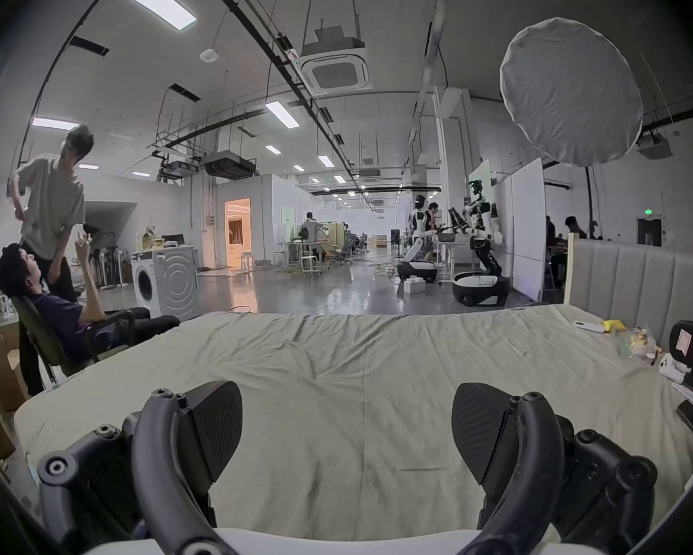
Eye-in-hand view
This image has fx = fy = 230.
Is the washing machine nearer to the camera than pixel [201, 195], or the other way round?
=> The washing machine
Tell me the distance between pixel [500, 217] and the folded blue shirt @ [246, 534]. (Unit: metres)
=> I'd need a view that shows the folded blue shirt, and this one doesn't.
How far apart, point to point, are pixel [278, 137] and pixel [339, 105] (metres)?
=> 2.19 meters
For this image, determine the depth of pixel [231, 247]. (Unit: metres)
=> 6.99 meters
